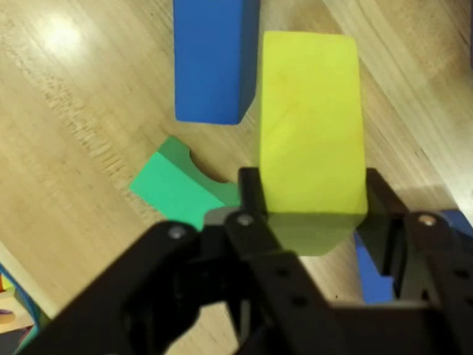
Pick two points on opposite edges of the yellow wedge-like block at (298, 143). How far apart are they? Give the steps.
Actual size ≈ 3.7 cm
Edges: (259, 145), (363, 140)
Apparent size = √((363 - 259)² + (145 - 140)²) = 104 px
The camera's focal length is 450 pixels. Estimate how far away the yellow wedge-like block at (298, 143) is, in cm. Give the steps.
Depth = focal length · actual size / apparent size = 450 · 3.7 / 104 = 16.0 cm
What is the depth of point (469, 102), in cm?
29.4
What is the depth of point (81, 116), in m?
0.35
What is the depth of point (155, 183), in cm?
31.6
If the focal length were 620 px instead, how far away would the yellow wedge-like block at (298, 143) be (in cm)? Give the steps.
Depth = focal length · actual size / apparent size = 620 · 3.7 / 104 = 22.1 cm
